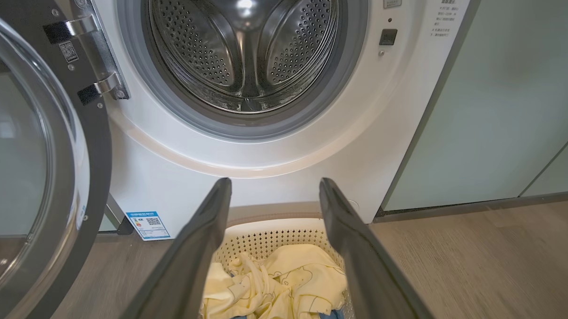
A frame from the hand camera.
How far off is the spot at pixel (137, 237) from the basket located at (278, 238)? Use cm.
38.8 centimetres.
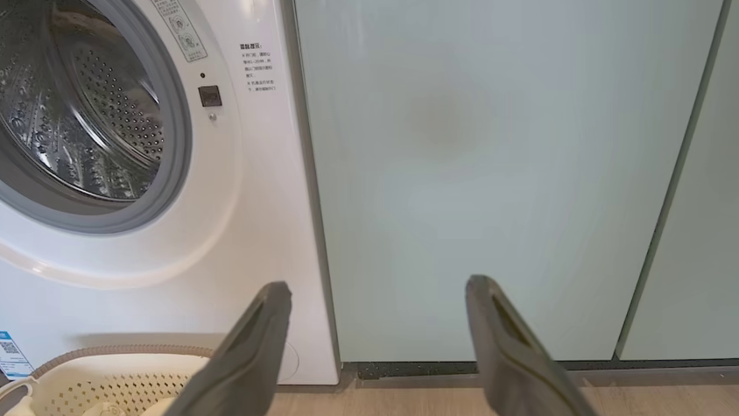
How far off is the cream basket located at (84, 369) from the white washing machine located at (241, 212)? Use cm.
35.4 centimetres.
